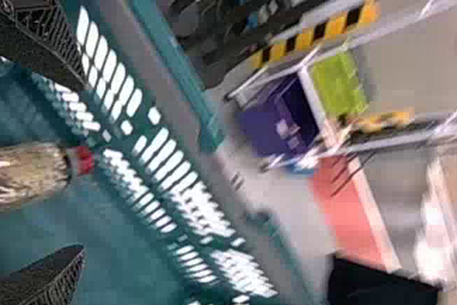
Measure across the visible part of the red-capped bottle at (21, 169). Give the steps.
Real size ≈ 6.2 cm
Endpoints: (16, 144), (29, 201)
Apparent size = √((29 - 16)² + (201 - 144)²) = 58 px
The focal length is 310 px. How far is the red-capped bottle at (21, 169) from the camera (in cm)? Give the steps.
Distance from the camera = focal length · real size / apparent size = 310 · 6.2 / 58 = 33.1 cm
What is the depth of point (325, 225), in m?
2.871
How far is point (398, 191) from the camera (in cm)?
295.8
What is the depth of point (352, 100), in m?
1.582
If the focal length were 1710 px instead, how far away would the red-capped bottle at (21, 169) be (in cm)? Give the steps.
Distance from the camera = focal length · real size / apparent size = 1710 · 6.2 / 58 = 182.8 cm
